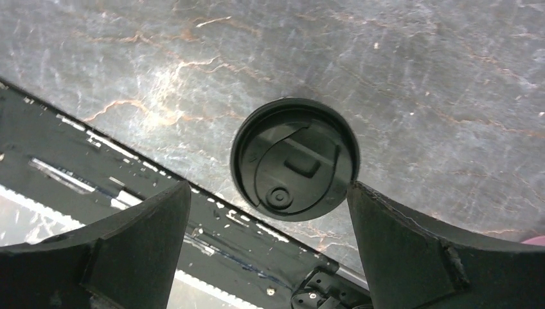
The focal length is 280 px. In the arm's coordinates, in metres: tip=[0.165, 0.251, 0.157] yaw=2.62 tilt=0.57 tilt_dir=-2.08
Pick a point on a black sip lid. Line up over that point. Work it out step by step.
Black sip lid: pixel (295, 150)
Where the gripper would land: (269, 166)
Offset right in the picture ≈ 0.017 m
Offset up in the picture ≈ 0.011 m
Picture right, in the arm's axes = (cos(yaw), sin(yaw)) = (cos(2.62), sin(2.62)) = (-0.867, 0.498)
Picture up, in the arm's axes = (-sin(yaw), cos(yaw)) = (-0.498, -0.867)
Move = offset right · picture right + offset up · picture up = 0.017 · (-0.867, 0.498) + 0.011 · (-0.498, -0.867) = (-0.020, -0.001) m
Target = tip + move = (0.165, 0.251) + (-0.020, -0.001) = (0.145, 0.250) m
Distance to move = √((-0.020)² + (-0.001)²) = 0.02002 m
Lined up to begin with (within 0.02 m)? 0.02002 ≥ 0.02, so no
